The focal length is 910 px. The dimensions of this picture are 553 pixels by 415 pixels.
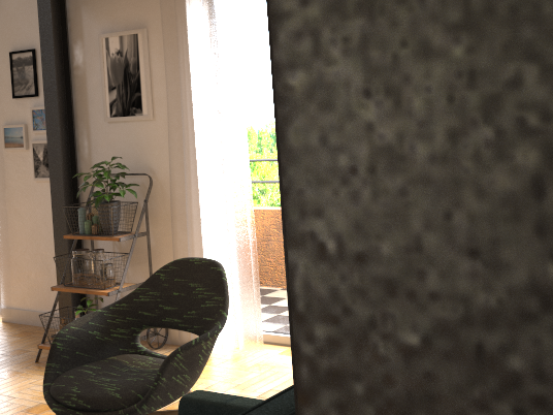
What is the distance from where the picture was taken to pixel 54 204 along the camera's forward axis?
6107 millimetres

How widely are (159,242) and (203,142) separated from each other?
77 cm

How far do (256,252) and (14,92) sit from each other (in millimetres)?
2314

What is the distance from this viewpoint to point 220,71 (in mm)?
5360

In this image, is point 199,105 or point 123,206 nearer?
point 199,105

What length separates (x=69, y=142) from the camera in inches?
241

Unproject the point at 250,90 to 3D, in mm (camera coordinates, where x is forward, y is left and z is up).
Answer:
(5557, 163, 715)

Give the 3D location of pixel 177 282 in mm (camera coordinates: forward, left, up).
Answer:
(4031, 430, -321)

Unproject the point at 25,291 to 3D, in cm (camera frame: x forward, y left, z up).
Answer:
(665, 181, -60)

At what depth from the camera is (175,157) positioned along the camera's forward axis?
18.4ft

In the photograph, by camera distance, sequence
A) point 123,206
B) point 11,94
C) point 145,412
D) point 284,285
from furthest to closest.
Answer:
point 11,94 → point 123,206 → point 284,285 → point 145,412

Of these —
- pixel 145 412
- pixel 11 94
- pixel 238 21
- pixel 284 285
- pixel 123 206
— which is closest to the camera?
pixel 145 412

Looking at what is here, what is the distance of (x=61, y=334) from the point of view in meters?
3.91

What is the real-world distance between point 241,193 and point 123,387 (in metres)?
2.02

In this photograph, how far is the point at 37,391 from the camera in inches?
201

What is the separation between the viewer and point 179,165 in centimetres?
562

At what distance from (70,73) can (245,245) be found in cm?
175

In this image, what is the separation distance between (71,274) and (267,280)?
1410 mm

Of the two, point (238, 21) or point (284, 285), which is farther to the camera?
point (284, 285)

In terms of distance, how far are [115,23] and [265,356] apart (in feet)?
7.53

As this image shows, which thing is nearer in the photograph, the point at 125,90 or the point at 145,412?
the point at 145,412

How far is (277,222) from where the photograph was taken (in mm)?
5581

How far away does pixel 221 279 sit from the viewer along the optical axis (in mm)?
3867
